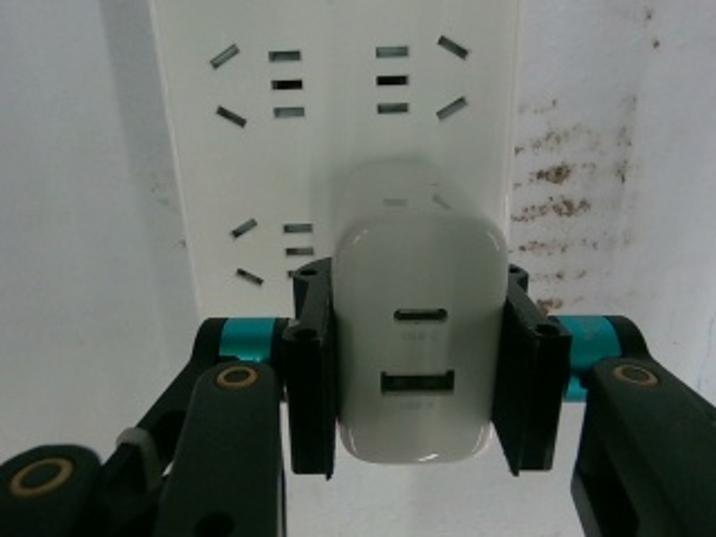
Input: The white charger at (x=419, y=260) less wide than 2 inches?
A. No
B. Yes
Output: B.
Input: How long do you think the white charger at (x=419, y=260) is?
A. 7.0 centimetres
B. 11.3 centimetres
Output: A.
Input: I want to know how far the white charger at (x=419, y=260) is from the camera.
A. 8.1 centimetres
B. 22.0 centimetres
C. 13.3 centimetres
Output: A.
